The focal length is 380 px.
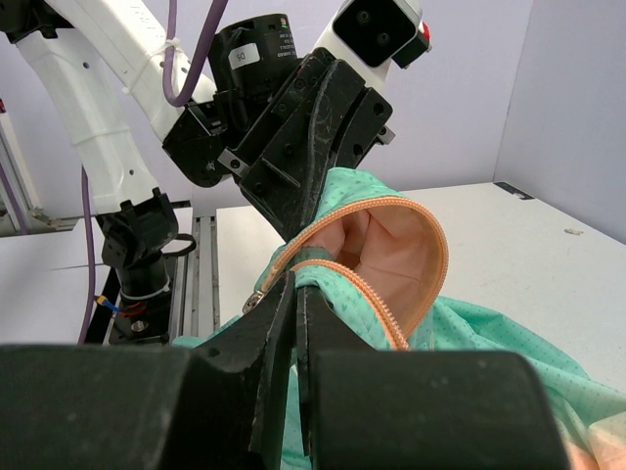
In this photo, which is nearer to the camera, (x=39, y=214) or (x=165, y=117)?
(x=165, y=117)

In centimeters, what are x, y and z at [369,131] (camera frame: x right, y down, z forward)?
(3.4, -6.7, 23.5)

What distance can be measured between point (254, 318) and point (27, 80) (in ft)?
2.567

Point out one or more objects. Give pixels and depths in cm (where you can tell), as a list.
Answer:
- teal fabric (338, 273): 13.9 cm
- orange zipper (444, 247)
- metal zipper slider (257, 301)

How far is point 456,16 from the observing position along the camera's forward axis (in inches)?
30.15

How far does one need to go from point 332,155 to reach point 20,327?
1.664 feet

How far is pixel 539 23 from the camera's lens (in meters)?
0.780

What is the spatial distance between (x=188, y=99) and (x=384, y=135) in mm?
178

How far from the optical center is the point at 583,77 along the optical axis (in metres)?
0.712

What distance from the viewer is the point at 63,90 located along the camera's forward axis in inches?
15.61

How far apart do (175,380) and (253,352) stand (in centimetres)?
4.3

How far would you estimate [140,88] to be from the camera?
0.349 meters

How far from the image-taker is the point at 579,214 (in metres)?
0.762

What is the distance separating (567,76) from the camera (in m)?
0.742

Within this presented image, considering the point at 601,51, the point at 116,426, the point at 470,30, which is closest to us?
the point at 116,426

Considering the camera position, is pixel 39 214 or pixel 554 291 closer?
pixel 554 291

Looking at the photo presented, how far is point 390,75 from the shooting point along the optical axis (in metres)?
0.794

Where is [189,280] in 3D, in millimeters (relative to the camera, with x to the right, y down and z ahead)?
(-190, 61, 587)
